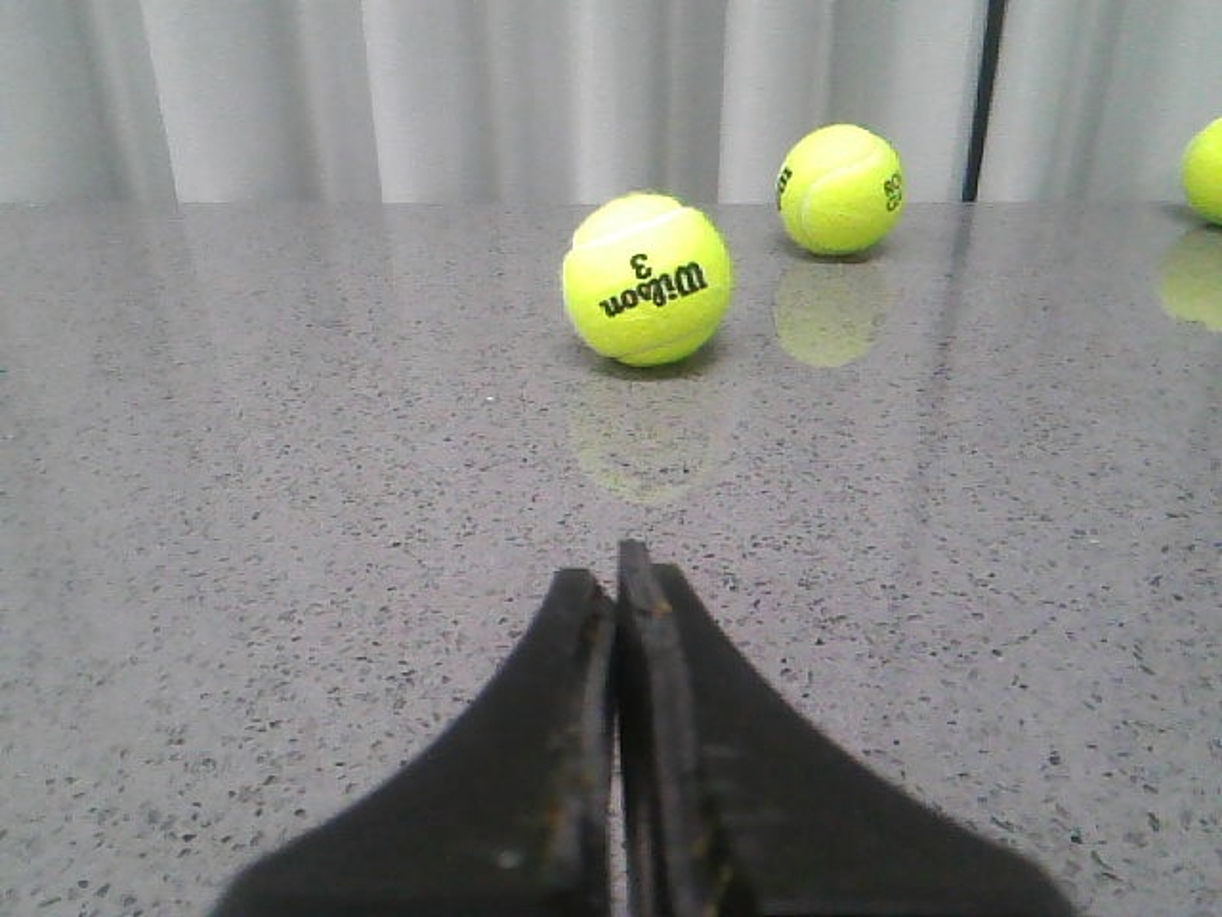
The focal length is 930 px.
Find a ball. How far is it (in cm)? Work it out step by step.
Location: (646, 277)
Opposite edges: (608, 356), (683, 205)
Apparent size = √((683 - 608)² + (356 - 205)²) = 169 px
True size ≈ 6.8 cm
Depth = focal length × true size / apparent size = 930 × 6.8 / 169 = 37.4 cm
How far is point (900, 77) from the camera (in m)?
0.610
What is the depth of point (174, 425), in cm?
36.5
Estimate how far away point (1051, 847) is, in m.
0.180
